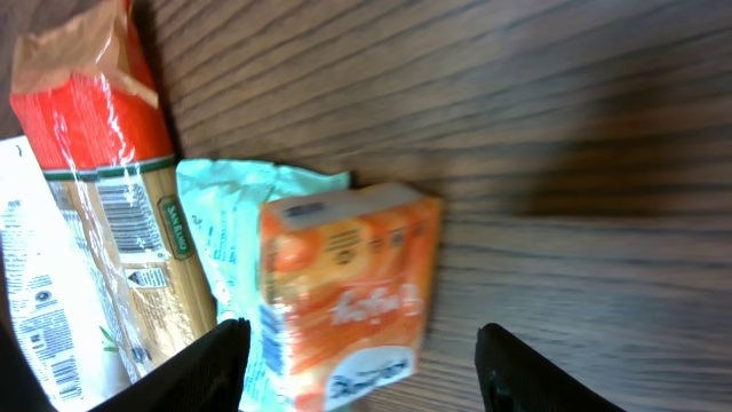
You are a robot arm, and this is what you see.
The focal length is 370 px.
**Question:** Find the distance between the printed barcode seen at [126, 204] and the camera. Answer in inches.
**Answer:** approx. 6.9 inches

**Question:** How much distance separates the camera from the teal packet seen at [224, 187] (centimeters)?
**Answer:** approx. 14.9 centimeters

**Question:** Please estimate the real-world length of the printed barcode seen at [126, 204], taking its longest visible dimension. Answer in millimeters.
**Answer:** approx. 35 millimeters

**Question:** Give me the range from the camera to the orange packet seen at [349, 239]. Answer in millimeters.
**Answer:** approx. 103 millimeters

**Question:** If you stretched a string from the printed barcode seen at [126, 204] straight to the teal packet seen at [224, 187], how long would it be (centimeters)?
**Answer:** approx. 6.3 centimeters

